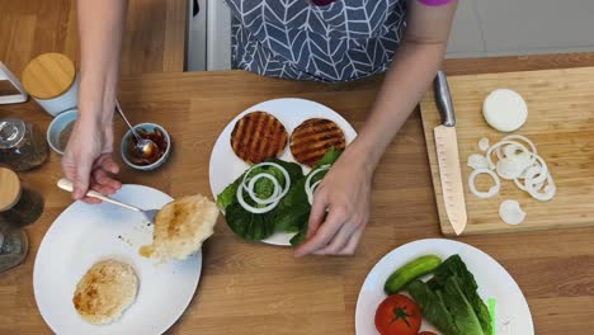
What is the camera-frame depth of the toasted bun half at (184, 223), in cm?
97.5
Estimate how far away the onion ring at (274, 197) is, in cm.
105.8
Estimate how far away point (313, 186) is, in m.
1.047
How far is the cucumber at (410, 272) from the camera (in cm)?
100.2
